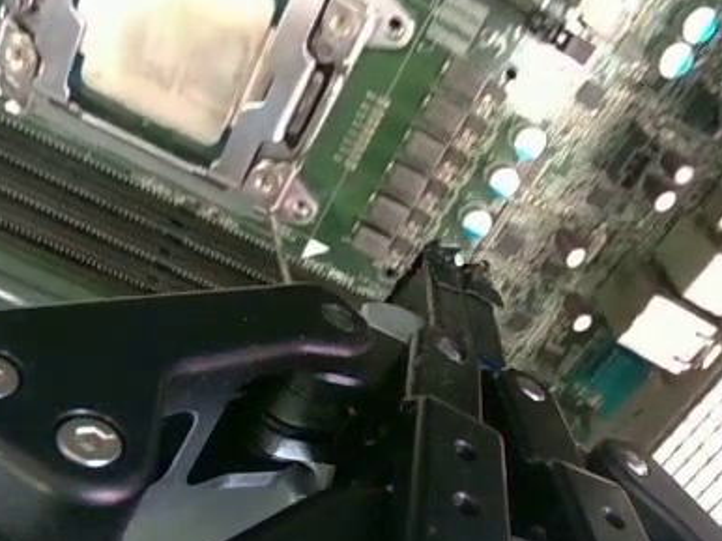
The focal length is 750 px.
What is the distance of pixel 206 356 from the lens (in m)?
0.09

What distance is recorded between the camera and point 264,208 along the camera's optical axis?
21.5 centimetres

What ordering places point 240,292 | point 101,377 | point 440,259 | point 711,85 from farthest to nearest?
point 711,85 > point 440,259 > point 240,292 > point 101,377

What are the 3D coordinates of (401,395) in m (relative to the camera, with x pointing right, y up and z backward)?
(0.006, -0.018, -0.108)

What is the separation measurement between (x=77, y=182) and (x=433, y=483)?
168mm

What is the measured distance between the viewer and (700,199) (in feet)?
0.67

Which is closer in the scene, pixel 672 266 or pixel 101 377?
pixel 101 377

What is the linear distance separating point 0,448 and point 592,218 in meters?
0.18

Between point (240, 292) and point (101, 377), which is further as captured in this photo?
point (240, 292)

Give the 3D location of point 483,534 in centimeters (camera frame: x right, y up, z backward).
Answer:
(1.3, -2.8, -7.6)

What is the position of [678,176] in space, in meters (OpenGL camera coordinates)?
(0.085, 0.025, -0.198)

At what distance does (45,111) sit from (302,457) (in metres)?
0.14

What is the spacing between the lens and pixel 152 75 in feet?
0.64

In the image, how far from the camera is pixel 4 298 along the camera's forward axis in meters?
0.23

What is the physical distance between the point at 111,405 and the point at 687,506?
3.32 inches

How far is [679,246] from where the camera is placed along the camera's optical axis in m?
0.20

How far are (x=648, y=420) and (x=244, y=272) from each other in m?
0.13

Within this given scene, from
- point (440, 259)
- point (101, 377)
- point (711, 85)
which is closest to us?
point (101, 377)

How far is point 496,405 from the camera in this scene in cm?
11.7

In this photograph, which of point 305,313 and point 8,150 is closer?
point 305,313

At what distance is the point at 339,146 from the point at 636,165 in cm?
8.2

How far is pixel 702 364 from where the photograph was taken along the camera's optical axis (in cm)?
19.8

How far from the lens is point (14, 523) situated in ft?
0.21
